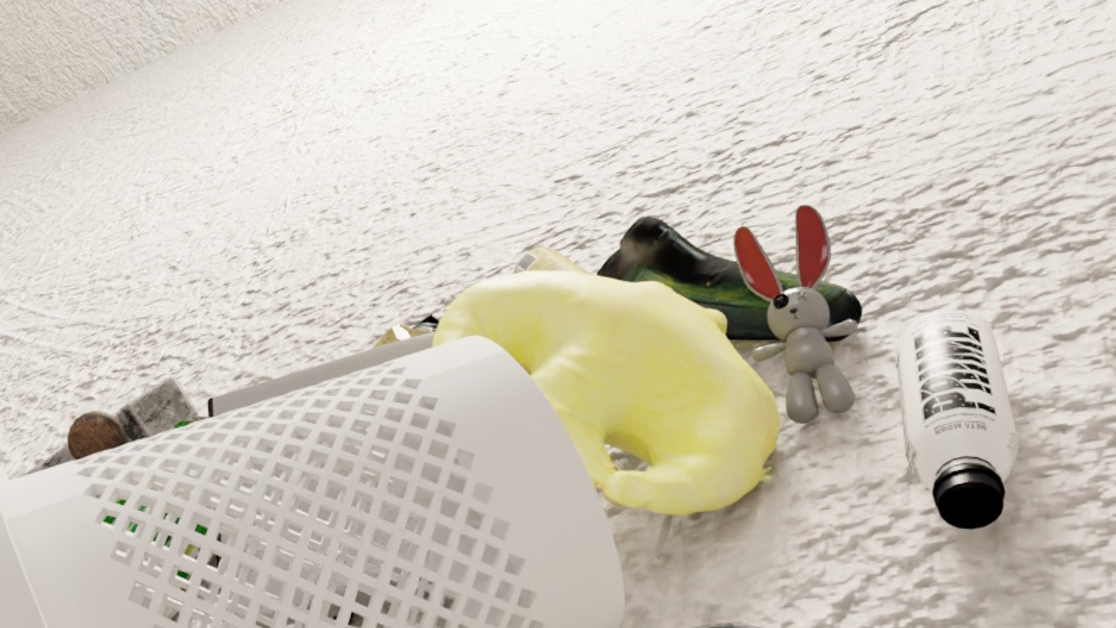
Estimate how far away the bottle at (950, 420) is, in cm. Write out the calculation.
Edges: (944, 313), (972, 529)
Actual size parallel to the image plane ≈ 8.8 cm
Apparent size = √((972 − 944)² + (529 − 313)²) = 218 px
Focal length ≈ 1280 px
Distance = focal length × actual size / apparent size = 1280 × 8.8 / 218 = 51.7 cm
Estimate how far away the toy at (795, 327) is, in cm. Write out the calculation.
Edges: (741, 227), (807, 423)
Actual size parallel to the image plane ≈ 10.0 cm
Apparent size = √((807 − 741)² + (423 − 227)²) = 207 px
Distance = focal length × actual size / apparent size = 1280 × 10.0 / 207 = 61.8 cm
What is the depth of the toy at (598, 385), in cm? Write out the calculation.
Edges: (489, 278), (741, 499)
Actual size parallel to the image plane ≈ 15.8 cm
Apparent size = √((741 − 489)² + (499 − 278)²) = 335 px
Distance = focal length × actual size / apparent size = 1280 × 15.8 / 335 = 60.4 cm
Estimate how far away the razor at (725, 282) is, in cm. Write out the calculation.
Edges: (623, 237), (859, 322)
Actual size parallel to the image plane ≈ 13.4 cm
Apparent size = √((859 − 623)² + (322 − 237)²) = 251 px
Distance = focal length × actual size / apparent size = 1280 × 13.4 / 251 = 68.3 cm
